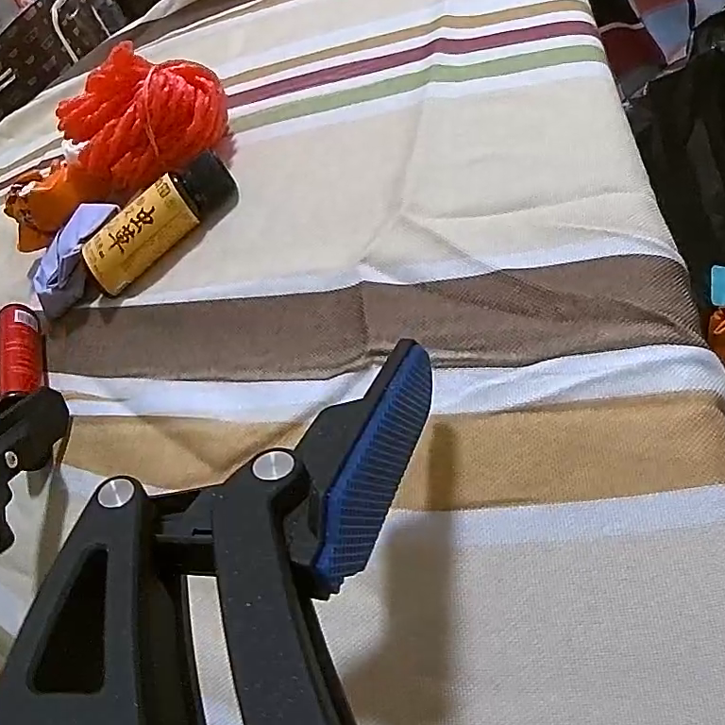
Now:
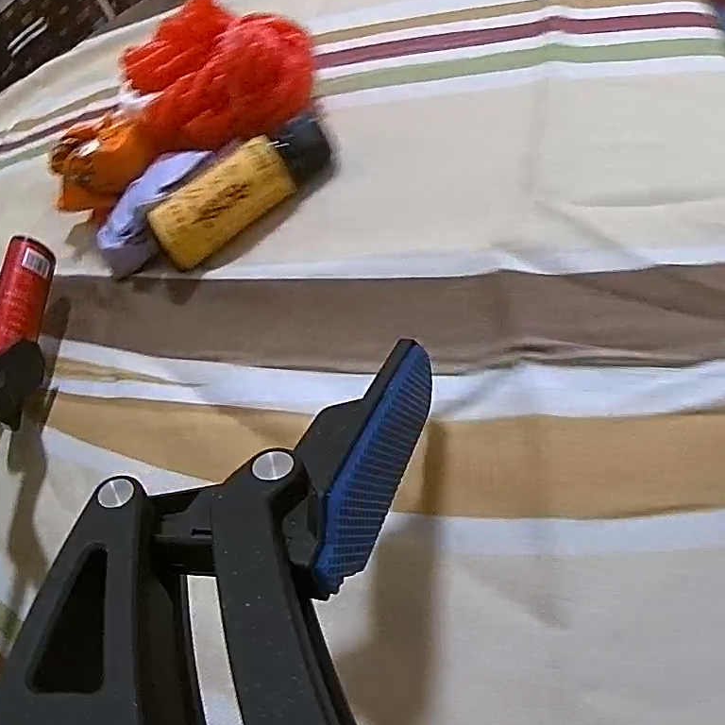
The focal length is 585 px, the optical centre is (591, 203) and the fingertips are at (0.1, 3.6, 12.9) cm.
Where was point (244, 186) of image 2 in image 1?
[149, 219]
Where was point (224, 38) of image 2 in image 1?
[142, 85]
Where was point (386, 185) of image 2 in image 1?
[277, 211]
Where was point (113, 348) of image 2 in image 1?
[63, 373]
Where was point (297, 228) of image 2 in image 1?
[200, 256]
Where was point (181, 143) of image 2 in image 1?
[111, 184]
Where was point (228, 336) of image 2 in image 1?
[147, 355]
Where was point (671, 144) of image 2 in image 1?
[528, 154]
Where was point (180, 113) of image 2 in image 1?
[107, 157]
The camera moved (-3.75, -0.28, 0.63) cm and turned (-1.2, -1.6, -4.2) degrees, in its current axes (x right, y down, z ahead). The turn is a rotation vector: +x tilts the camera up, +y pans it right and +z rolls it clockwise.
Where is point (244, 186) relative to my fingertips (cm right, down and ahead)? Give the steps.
Match in image 1: (149, 219)
Lens distortion: too large to triangulate
Depth ≈ 16.6 cm
Right of the camera ≈ -11.3 cm
Down from the camera ≈ -0.5 cm
Offset = (right, down, depth) - fingertips = (-11.3, -0.5, 16.6) - (0.1, 3.6, 12.9) = (-11.4, -4.1, 3.7) cm
Would closing now pinch that exact spot? no
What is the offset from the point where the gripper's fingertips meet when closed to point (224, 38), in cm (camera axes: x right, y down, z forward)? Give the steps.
Match in image 1: (142, 85)
Lens distortion: too large to triangulate
Depth ≈ 17.8 cm
Right of the camera ≈ -13.6 cm
Down from the camera ≈ -6.1 cm
Offset = (right, down, depth) - fingertips = (-13.6, -6.1, 17.8) - (0.1, 3.6, 12.9) = (-13.7, -9.7, 4.9) cm
Would closing now pinch that exact spot? no
